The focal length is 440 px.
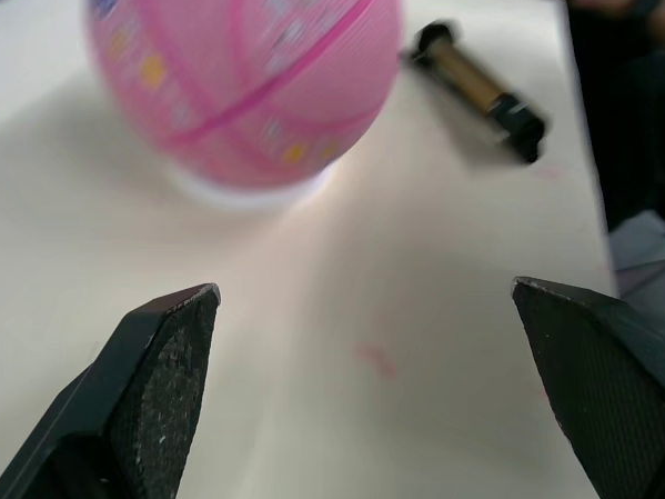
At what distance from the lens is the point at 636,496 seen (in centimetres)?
6.4

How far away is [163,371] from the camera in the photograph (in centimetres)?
6.8

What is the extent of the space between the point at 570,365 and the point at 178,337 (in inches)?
2.80

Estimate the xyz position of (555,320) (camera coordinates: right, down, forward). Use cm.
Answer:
(4.4, 1.4, 8.6)

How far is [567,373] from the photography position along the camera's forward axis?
81 millimetres

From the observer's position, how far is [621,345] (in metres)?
0.067

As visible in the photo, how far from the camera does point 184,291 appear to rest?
9.2 cm

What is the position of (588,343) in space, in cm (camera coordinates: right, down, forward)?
(4.4, 1.6, 7.5)

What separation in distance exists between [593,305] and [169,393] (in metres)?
0.074

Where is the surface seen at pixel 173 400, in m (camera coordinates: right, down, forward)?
(-0.026, 0.025, 0.071)

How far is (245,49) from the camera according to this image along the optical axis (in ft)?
0.559

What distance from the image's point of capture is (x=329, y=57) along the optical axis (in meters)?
0.184

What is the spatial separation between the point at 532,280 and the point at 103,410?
0.289 ft

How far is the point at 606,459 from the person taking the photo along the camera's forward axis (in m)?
0.070

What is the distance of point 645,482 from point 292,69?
0.557 ft

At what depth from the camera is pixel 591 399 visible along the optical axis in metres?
0.074

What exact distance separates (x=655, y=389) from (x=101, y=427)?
0.074 m
